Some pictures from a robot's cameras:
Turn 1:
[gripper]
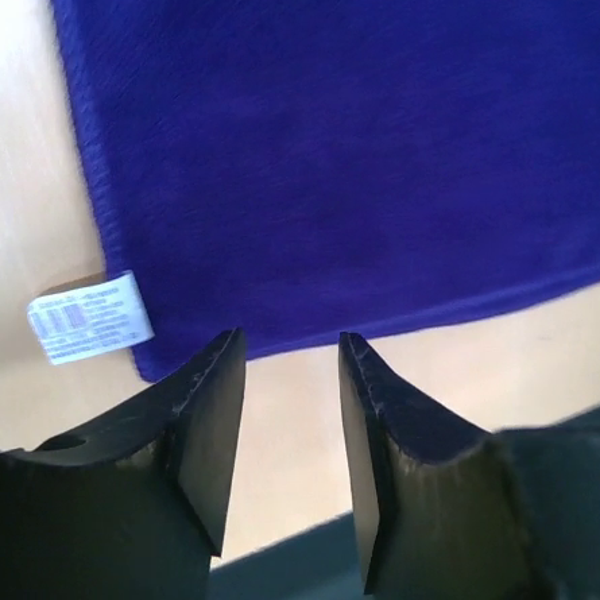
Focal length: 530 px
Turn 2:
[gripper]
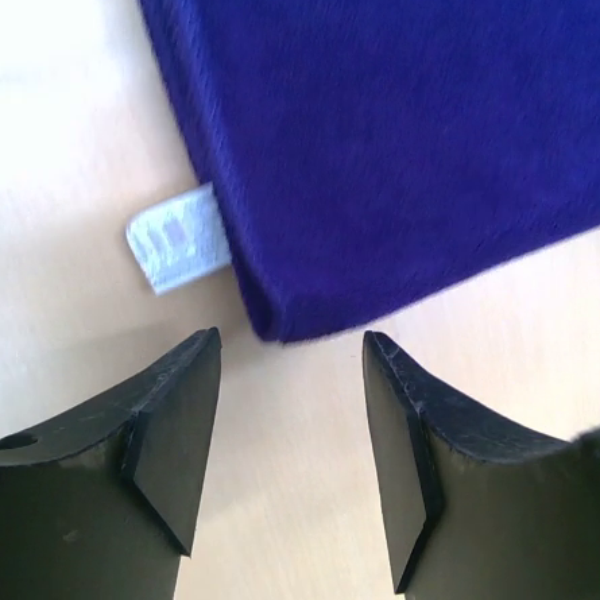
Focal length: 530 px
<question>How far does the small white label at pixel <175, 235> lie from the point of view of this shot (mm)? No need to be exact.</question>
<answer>159</answer>
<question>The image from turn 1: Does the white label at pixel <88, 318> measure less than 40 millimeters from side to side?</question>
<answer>yes</answer>
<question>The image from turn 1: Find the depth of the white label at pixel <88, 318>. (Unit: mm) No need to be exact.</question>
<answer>161</answer>
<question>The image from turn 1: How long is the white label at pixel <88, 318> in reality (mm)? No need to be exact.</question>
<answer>32</answer>
